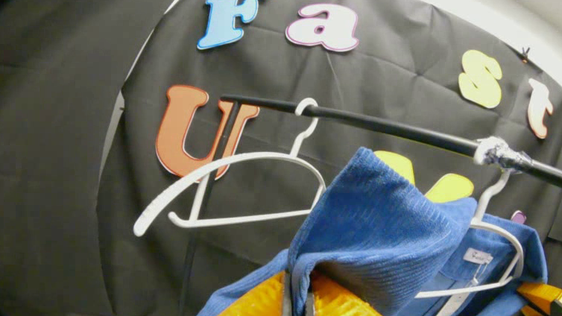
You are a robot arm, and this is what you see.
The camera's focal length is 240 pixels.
depth gap the spot at (369, 4) vs the blue ribbed jacket at (380, 238):
47.5 centimeters
depth at the black rail at (406, 133):
20.4 centimeters
true distance the spot at (195, 56) to the spot at (204, 156):
34.5 centimeters
range the spot at (167, 302) to the spot at (413, 44):
126.9 centimeters
